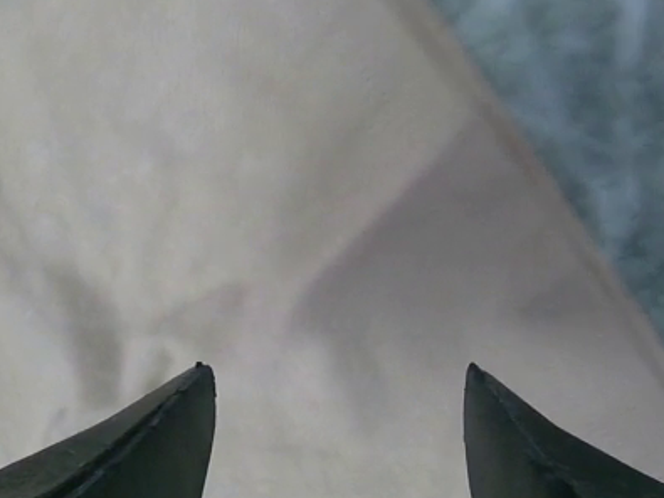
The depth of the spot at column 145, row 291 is 19cm.
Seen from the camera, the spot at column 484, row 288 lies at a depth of 17cm.
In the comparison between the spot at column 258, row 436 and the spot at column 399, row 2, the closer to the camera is the spot at column 399, row 2.
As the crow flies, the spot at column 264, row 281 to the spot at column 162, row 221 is 3cm.
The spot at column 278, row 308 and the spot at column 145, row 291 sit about 4cm from each other.
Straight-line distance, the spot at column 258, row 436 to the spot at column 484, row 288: 8cm.
